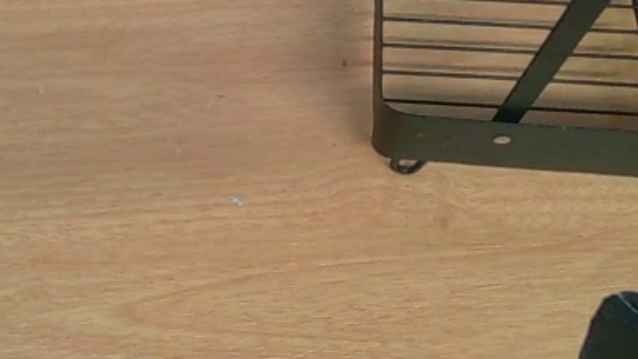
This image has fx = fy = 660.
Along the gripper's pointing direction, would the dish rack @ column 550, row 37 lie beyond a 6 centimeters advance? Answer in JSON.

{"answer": true}

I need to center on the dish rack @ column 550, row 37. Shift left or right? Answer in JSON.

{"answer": "right"}

